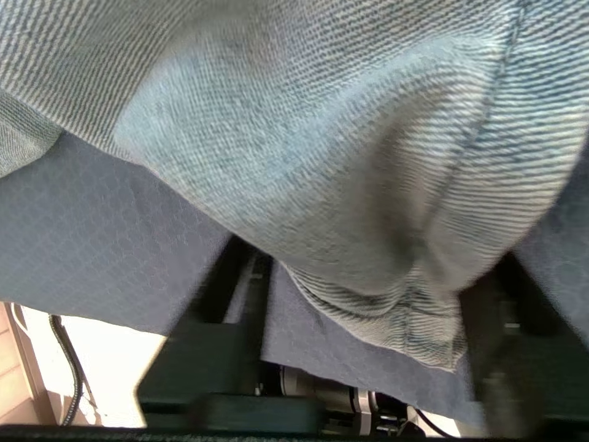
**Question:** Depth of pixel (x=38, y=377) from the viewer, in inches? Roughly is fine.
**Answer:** I'd estimate 56 in.

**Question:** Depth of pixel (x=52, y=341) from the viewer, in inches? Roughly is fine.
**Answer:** I'd estimate 52 in.

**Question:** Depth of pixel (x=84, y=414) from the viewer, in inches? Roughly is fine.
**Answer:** I'd estimate 53 in.

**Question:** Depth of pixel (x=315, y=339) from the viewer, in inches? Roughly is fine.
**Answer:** I'd estimate 7 in.

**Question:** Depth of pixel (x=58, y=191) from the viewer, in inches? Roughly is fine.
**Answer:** I'd estimate 8 in.

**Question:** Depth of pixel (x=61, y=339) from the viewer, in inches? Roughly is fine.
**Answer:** I'd estimate 51 in.

